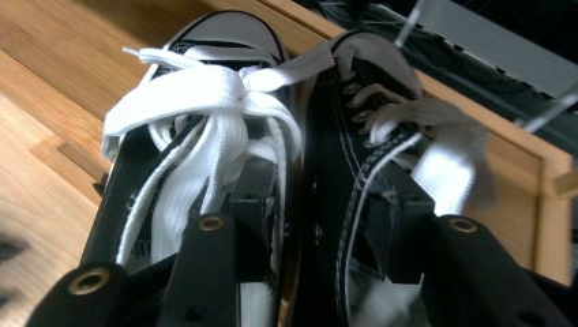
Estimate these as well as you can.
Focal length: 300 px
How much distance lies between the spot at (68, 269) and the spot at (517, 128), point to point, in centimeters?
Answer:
44 centimeters.
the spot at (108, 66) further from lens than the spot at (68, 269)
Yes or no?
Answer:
No.
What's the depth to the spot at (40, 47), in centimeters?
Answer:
20 centimeters.
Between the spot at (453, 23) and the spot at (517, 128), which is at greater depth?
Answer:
The spot at (453, 23).
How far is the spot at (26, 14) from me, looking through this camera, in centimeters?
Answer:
21 centimeters.
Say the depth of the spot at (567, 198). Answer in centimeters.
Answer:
22 centimeters.
